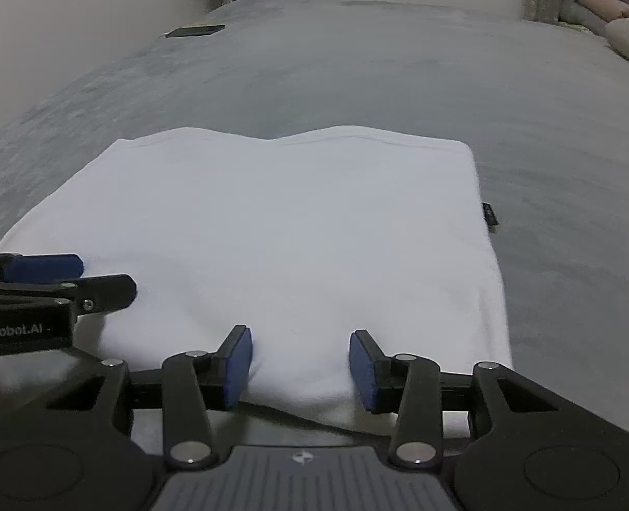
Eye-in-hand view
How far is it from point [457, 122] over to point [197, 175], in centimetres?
27.1 cm

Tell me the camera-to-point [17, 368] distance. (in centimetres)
17.3 cm

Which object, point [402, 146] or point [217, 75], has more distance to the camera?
point [217, 75]

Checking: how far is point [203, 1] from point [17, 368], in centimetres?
262.2 cm

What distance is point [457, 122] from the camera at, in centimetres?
37.0 cm

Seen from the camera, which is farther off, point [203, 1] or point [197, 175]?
point [203, 1]

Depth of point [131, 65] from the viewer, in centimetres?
69.2 cm

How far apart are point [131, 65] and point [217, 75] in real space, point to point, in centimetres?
31.2 cm

